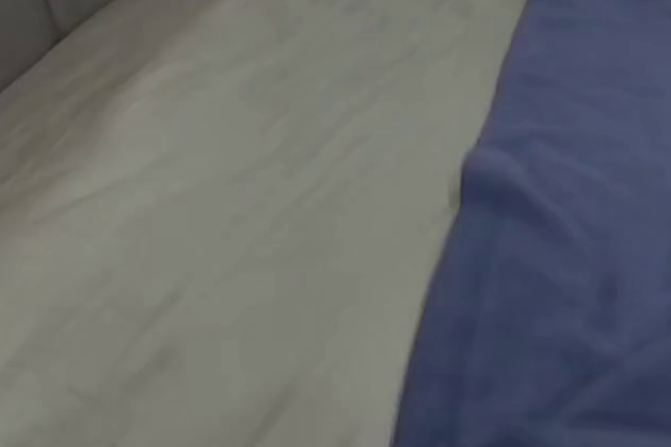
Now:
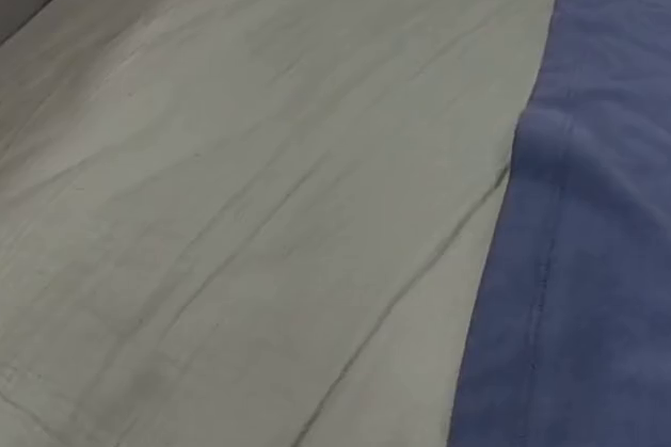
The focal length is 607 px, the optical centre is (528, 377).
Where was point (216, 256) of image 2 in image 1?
[222, 263]
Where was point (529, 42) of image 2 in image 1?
[479, 94]
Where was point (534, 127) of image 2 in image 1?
[479, 165]
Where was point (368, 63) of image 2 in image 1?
[346, 112]
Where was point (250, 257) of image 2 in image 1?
[250, 264]
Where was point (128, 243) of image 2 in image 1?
[148, 253]
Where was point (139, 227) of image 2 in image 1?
[156, 241]
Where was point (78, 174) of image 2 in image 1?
[100, 197]
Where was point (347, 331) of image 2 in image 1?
[326, 317]
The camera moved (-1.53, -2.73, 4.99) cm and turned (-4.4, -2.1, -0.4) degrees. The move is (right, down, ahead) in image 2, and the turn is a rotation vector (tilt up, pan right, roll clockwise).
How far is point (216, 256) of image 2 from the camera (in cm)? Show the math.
Match in image 1: (222, 263)
Lens distortion: too large to triangulate
Estimated depth ≈ 19.3 cm
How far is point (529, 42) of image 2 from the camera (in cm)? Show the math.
Match in image 1: (479, 94)
Lens distortion: too large to triangulate
Estimated depth ≈ 25.6 cm
